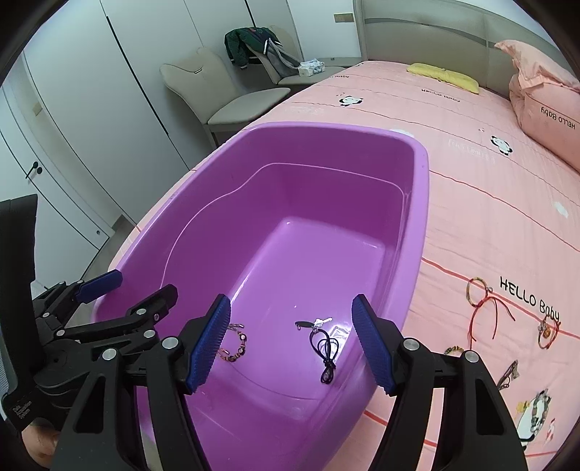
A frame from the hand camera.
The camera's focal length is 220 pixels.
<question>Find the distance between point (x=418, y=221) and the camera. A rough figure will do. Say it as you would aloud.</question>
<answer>one hundred forty-one millimetres</answer>
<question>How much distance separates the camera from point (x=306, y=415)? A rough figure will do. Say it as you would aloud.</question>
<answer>two hundred twenty-seven millimetres</answer>
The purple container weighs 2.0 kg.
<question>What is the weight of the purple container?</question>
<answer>The purple container weighs 2.0 kg.</answer>
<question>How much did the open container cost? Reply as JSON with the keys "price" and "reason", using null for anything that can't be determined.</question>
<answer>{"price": null, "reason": "The photo does not show what the container cost."}</answer>
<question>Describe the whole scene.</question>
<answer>A black gripper reaches over an open purple container that sits on a bed with a pink patterned cover and holds a couple of small bracelet-like or cord-like items. More small bracelet-like items lie on the cover to the right. Chairs stand against pale panels in the background, one with a dark garment over its back.</answer>
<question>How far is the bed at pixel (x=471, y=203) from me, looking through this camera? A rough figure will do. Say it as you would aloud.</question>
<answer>three hundred forty-five millimetres</answer>
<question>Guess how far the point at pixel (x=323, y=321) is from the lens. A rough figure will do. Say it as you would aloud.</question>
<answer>two hundred ninety-eight millimetres</answer>
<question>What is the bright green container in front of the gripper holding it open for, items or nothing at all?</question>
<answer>The container is purple, not green, and it has a few small items in it.</answer>
